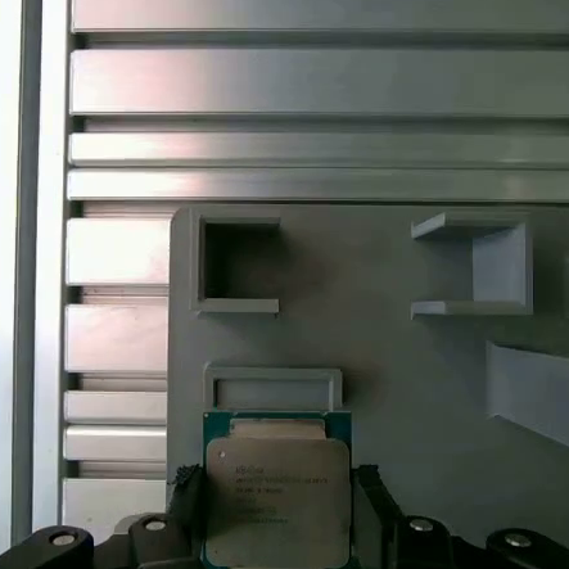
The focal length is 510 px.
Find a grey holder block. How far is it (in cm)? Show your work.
Position in the image: (500, 269)
Edges: (472, 212), (472, 315)
Span in the image = 315 - 212 = 103 px
Physical span ≈ 3.7 cm
Distance = focal length · physical span / span in the image = 510 · 3.7 / 103 = 18.3 cm
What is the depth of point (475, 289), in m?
0.22
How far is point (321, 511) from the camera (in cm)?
14.5
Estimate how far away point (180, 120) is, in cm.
23.2
